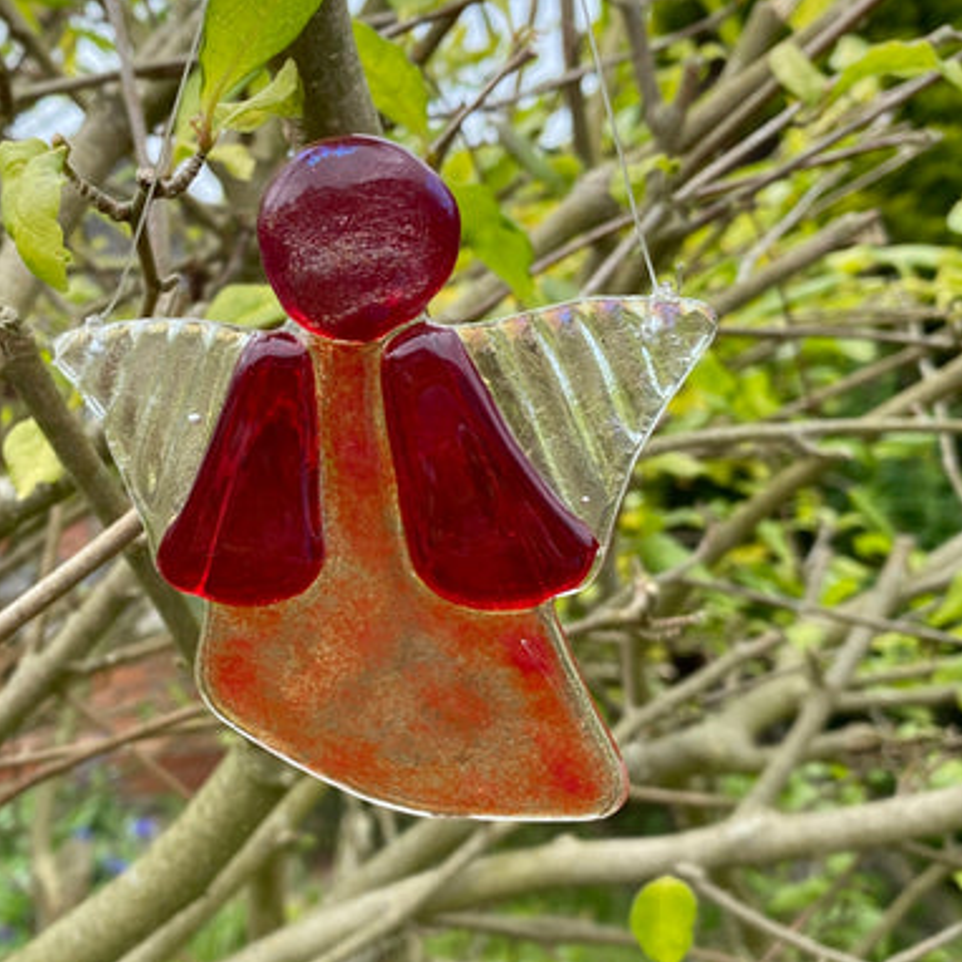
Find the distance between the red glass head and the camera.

30.6 cm.

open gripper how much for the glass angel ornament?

9.2 cm.

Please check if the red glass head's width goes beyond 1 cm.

Yes.

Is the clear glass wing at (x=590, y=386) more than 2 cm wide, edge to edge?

Yes.

